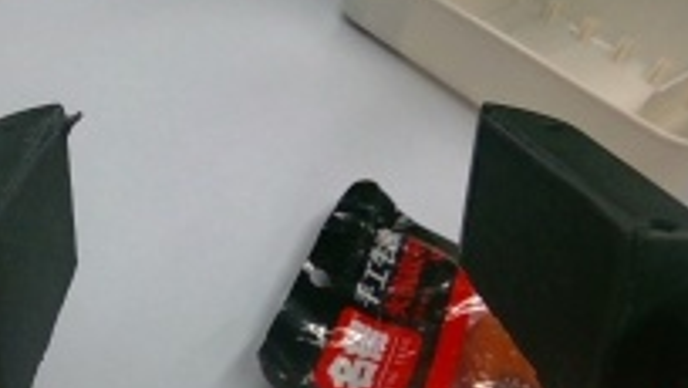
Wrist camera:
Measured from the camera, point (392, 170) sits behind point (561, 150) by 274 mm.
Judging by eye, point (86, 285) is 278 mm from the camera.
Relative to the camera, point (322, 183) sits at a depth of 352 mm.
From the lens, point (126, 312) is about 274 mm away.
Point (311, 210) is at a depth of 339 mm.
Point (591, 150) is at a depth of 98 mm.
The actual distance between point (311, 210) and point (591, 150) is close to 245 mm.
